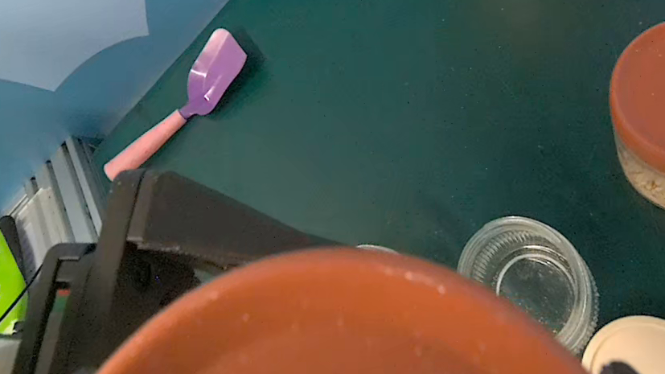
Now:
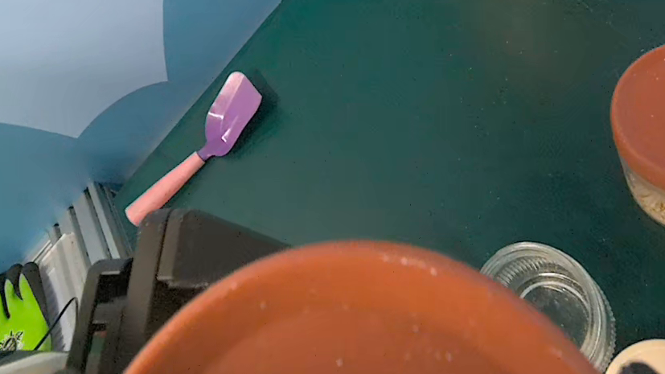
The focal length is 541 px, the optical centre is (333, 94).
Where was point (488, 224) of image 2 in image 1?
[474, 195]
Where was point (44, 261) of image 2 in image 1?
[20, 215]
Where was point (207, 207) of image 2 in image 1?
[185, 169]
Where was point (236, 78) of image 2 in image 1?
[221, 35]
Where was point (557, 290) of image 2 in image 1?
[542, 263]
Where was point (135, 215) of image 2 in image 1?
[113, 172]
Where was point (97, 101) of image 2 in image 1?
[75, 54]
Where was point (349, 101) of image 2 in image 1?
[337, 64]
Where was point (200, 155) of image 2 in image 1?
[182, 113]
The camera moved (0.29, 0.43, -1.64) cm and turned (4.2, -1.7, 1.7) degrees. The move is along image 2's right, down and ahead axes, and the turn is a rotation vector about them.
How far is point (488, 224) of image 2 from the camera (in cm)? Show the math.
Match in image 1: (474, 195)
Lens distortion: small, but non-square pixels can throw off triangulation
Depth ~ 43.8 cm
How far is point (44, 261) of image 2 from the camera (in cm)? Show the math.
Match in image 1: (20, 215)
Lens distortion: small, but non-square pixels can throw off triangulation
Depth ~ 70.4 cm
